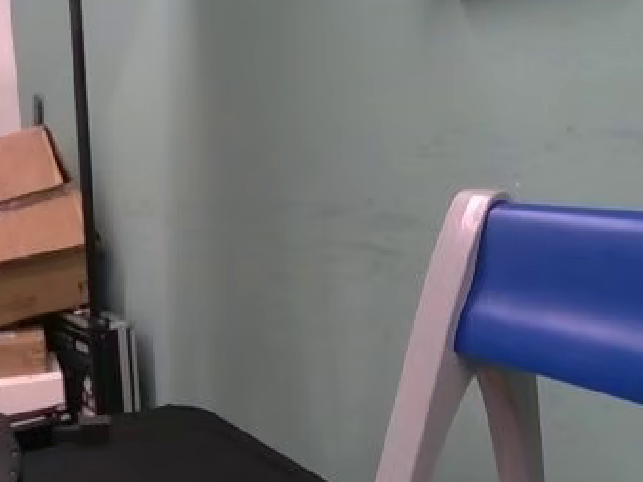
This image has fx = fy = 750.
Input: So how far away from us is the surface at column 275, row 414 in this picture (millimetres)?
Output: 1297 mm
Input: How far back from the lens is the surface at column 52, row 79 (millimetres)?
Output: 2220 mm
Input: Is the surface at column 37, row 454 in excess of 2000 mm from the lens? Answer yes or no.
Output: no
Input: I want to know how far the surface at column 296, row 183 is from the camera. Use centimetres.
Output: 117.0 cm
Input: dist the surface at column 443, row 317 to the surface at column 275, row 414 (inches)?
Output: 39.7 in
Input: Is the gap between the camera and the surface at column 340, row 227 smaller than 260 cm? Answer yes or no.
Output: yes
